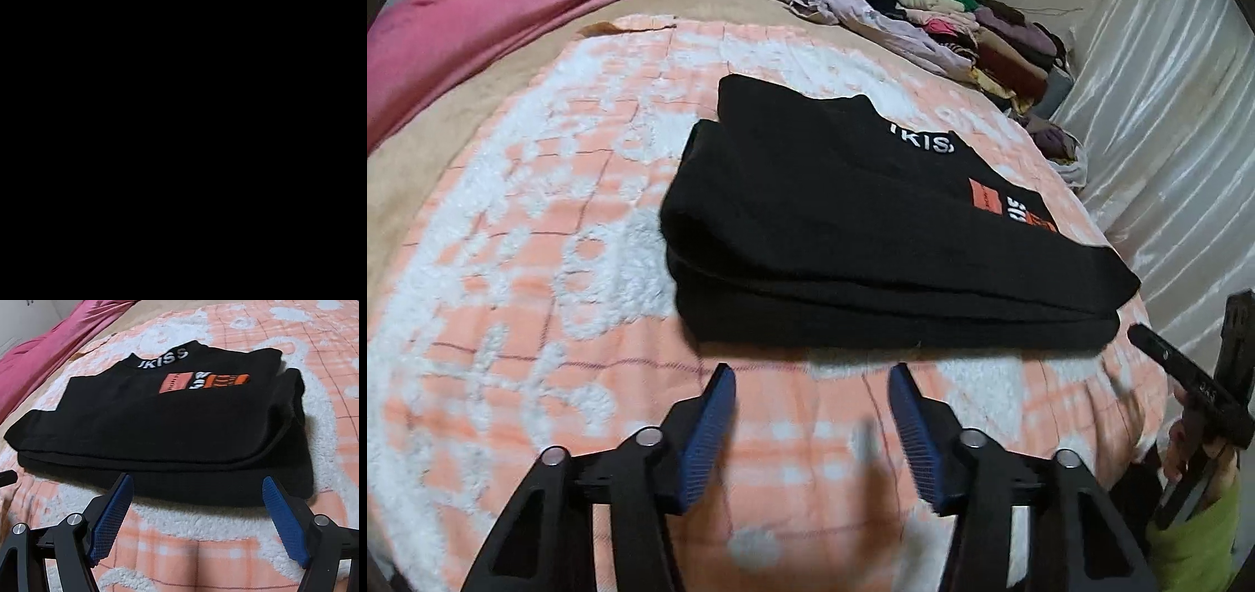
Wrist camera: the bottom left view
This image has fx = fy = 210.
**What's the distance to the pink quilt at (28, 363) from the camera position? Give it in inches. No need to be exact.**
Maybe 25 inches.

**i need the depth for the spot at pixel (222, 309)
Give it in inches. No need to be exact.**
Roughly 20 inches.

**The spot at pixel (168, 591) further away than the spot at pixel (73, 506)? (yes/no)**
no

